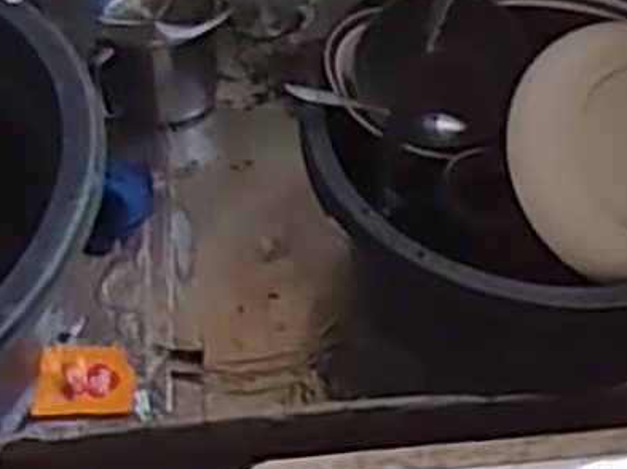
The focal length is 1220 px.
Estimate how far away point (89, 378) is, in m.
1.036
